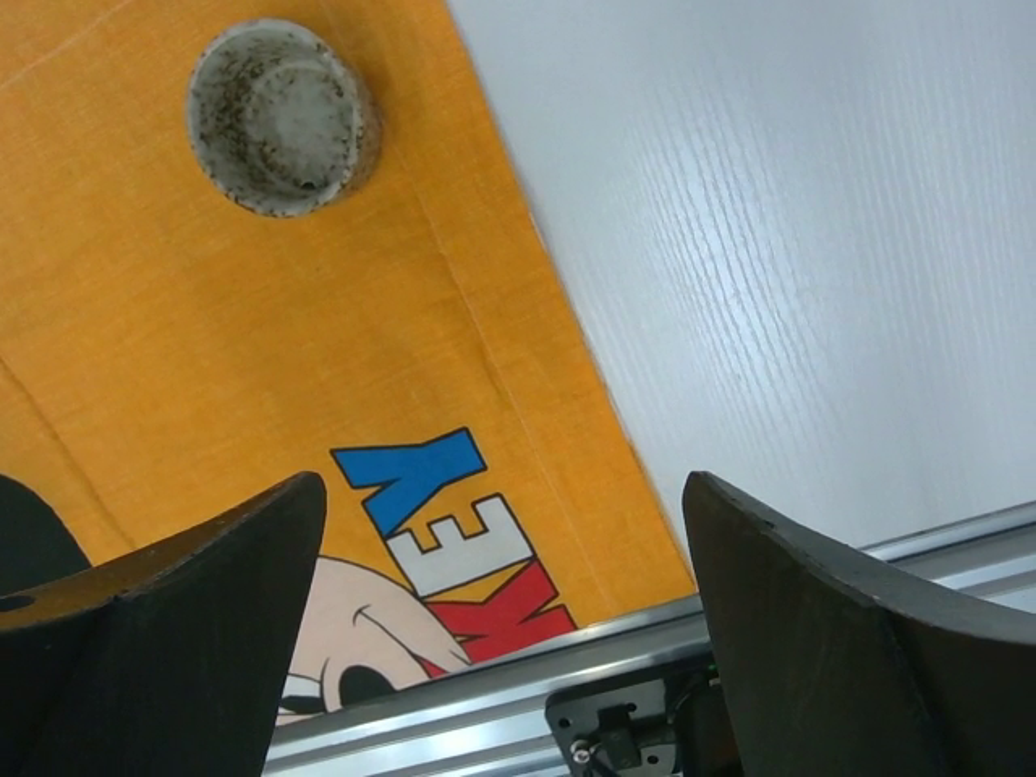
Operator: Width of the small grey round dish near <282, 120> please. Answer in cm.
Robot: I'd estimate 7.4 cm.
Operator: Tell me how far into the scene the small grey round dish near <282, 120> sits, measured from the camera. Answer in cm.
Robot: About 27.6 cm from the camera.
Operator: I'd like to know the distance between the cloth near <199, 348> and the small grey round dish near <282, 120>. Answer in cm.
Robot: My estimate is 11.9 cm.
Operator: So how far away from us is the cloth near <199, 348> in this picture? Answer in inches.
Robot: I'd say 12.4 in.
